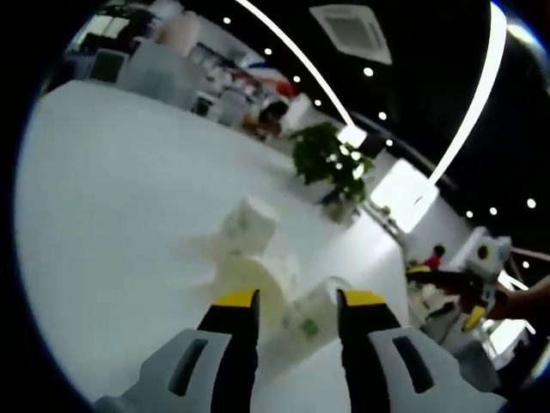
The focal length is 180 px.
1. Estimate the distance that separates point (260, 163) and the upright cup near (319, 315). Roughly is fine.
70 cm
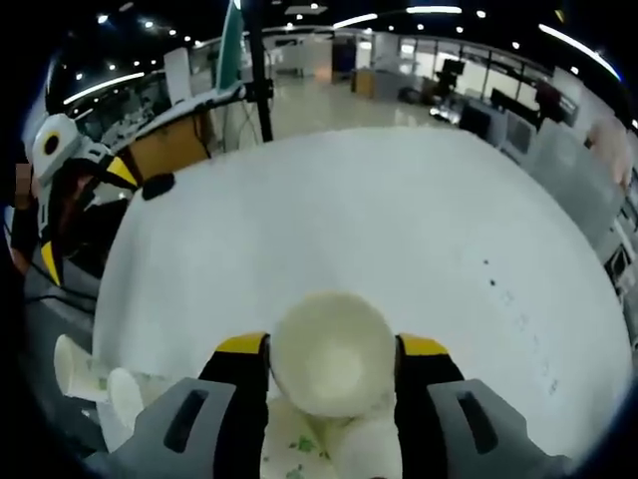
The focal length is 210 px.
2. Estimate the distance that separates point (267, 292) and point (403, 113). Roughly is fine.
439 cm
